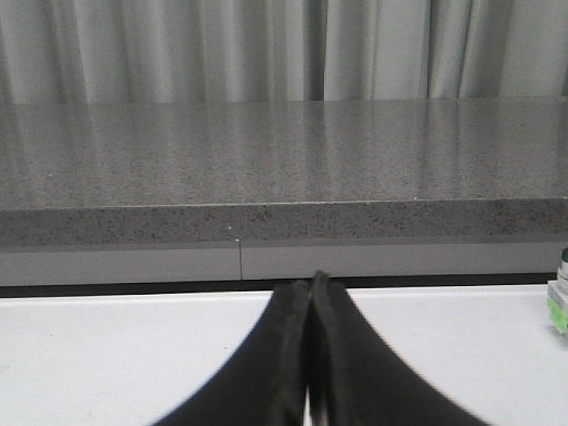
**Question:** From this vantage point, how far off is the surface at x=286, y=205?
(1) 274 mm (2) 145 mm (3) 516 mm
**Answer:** 3

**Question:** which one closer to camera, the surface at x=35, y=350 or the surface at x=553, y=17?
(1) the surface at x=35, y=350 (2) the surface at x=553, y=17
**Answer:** 1

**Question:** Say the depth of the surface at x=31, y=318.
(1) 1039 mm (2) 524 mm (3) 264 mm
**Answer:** 2

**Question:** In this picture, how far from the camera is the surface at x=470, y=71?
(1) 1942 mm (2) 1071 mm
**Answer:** 2

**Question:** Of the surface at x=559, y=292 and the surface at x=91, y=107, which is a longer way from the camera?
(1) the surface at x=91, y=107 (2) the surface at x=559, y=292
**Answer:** 1

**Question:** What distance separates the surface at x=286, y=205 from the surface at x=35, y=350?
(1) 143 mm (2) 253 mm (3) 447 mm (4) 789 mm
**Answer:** 2

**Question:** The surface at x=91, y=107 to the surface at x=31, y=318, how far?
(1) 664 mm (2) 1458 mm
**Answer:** 1

